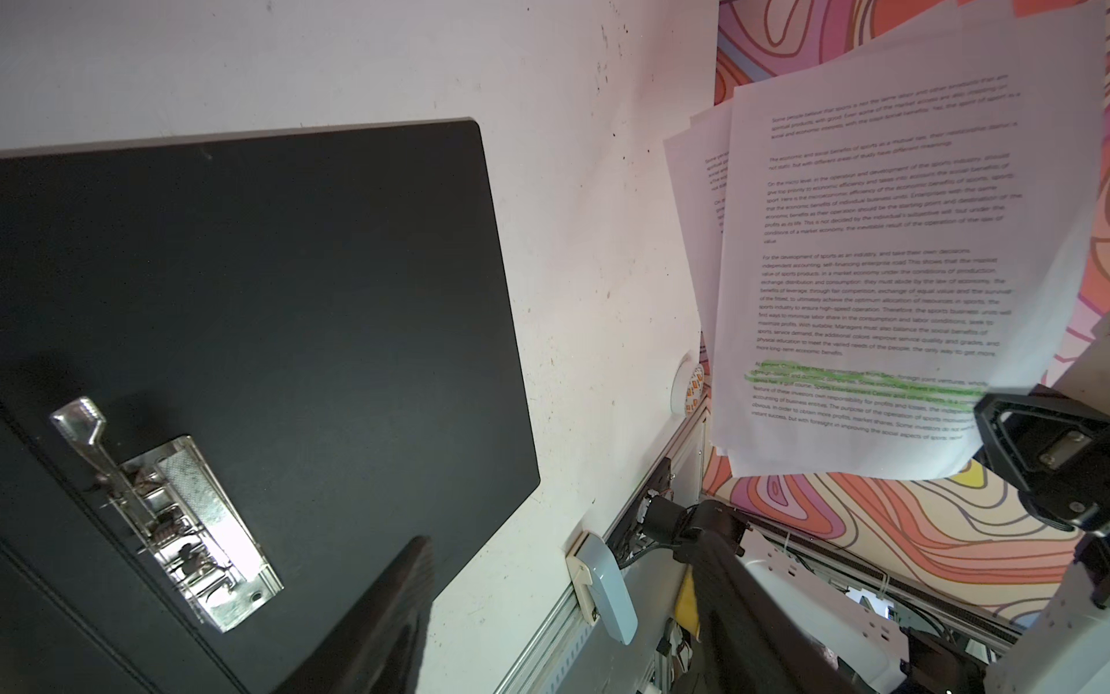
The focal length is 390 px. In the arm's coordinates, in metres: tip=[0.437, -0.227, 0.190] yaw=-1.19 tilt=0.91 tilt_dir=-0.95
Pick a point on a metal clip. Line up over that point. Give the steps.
Metal clip: pixel (179, 536)
Where the gripper would land: (285, 387)
Gap right in the picture ~ -0.050 m
Gap up in the picture ~ -0.051 m
Picture right, in the arm's axes = (cos(yaw), sin(yaw)) = (cos(-1.19), sin(-1.19)) = (0.372, -0.928)
Picture up, in the arm's axes = (-sin(yaw), cos(yaw)) = (0.928, 0.372)
Move = gap right * picture right + gap up * picture up = -0.050 * (0.372, -0.928) + (-0.051) * (0.928, 0.372) = (-0.066, 0.027) m
Goal = tip + move = (0.437, -0.227) + (-0.066, 0.027) = (0.371, -0.200) m
Distance to move = sqrt((-0.066)**2 + 0.027**2) = 0.071 m
Lined up before the move (within 0.02 m)? 0.071 >= 0.02, so no
